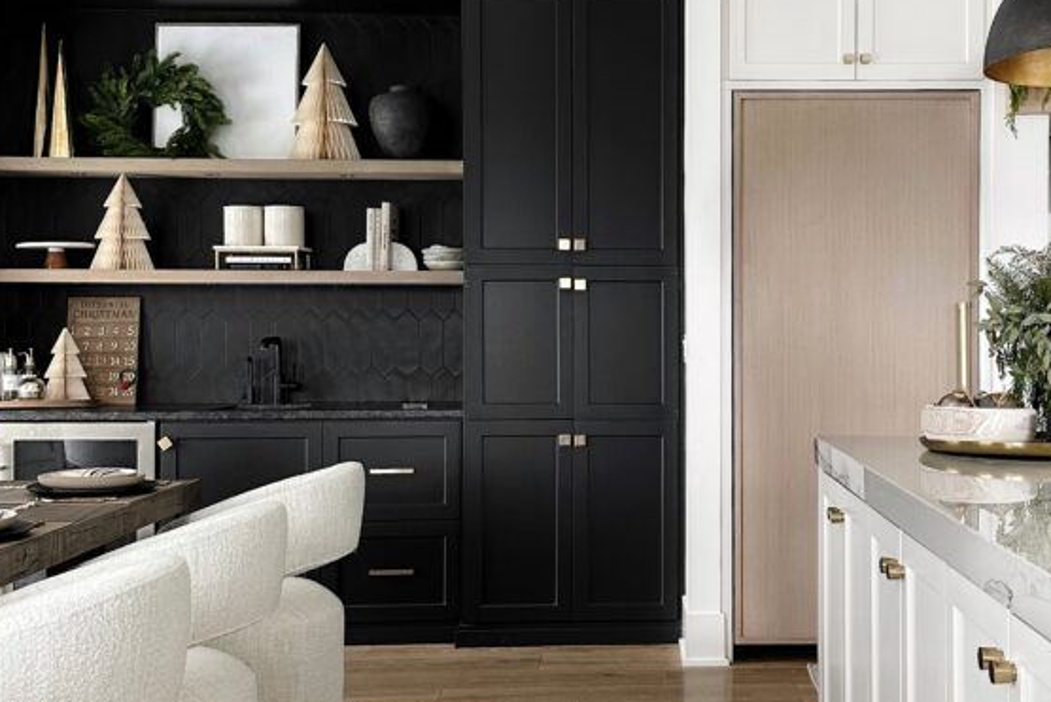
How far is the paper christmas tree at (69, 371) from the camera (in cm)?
495.3
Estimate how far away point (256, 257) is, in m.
5.023
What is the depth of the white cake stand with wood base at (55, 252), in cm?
497.7
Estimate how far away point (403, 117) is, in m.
5.004
